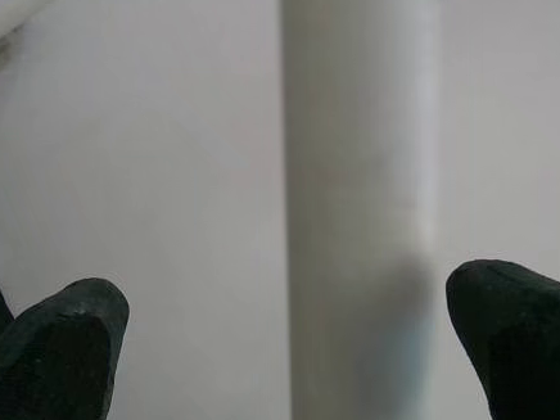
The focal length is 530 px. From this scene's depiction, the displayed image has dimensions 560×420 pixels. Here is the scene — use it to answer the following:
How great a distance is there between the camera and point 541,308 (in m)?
0.075

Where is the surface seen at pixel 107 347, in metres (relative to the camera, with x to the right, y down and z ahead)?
(-0.029, 0.023, 0.084)

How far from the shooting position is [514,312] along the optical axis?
79 millimetres

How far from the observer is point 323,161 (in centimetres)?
9.9

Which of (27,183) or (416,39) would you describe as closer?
(416,39)

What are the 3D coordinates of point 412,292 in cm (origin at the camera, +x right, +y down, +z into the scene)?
(2.5, 1.5, 9.8)

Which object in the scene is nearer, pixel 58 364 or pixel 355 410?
pixel 58 364

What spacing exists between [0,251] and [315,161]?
33.36 inches

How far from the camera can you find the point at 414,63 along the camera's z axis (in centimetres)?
9.3

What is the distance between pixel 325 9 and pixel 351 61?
10mm

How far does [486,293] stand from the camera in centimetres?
8.8

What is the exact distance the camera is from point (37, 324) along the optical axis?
0.073 m

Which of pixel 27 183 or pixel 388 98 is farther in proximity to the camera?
pixel 27 183

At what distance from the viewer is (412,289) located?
0.097 m

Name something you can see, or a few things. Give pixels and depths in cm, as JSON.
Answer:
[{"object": "leg", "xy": [360, 242], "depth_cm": 9.6}]

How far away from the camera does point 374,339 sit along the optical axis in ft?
0.357

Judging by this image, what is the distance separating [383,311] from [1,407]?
7.3 centimetres

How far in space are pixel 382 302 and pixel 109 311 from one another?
0.055 metres
